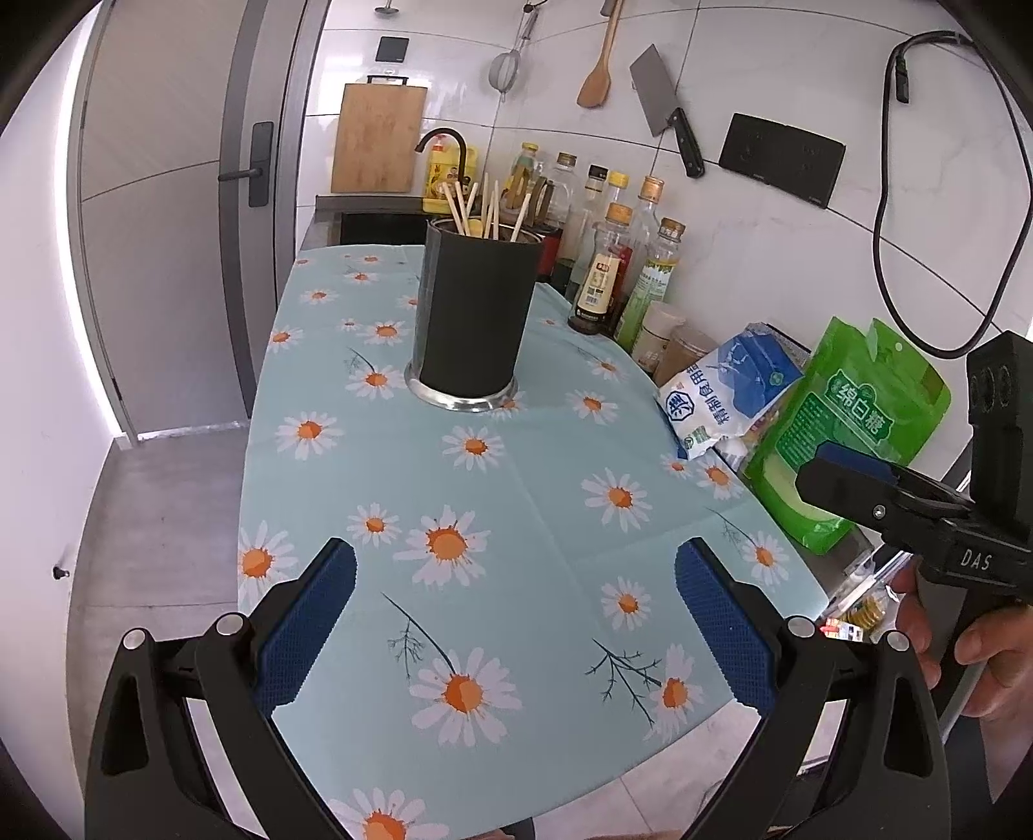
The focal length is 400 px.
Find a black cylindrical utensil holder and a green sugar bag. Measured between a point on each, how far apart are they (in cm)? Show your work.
Black cylindrical utensil holder: pixel (474, 310), depth ≈ 32.4 cm
Green sugar bag: pixel (853, 428), depth ≈ 28.6 cm
Offset in the image plane ≈ 37.3 cm
Depth offset = 32.4 − 28.6 = 3.8 cm
Distance = √(offset in the image plane² + depth offset²) = √(37.3² + 3.8²) = 37.5 cm
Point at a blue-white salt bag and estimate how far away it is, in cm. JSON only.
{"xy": [724, 400], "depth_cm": 40.6}
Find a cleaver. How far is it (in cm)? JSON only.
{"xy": [665, 107], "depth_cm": 43.3}
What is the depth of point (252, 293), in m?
1.077
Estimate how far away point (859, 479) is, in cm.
11.0
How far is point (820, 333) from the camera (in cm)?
33.9
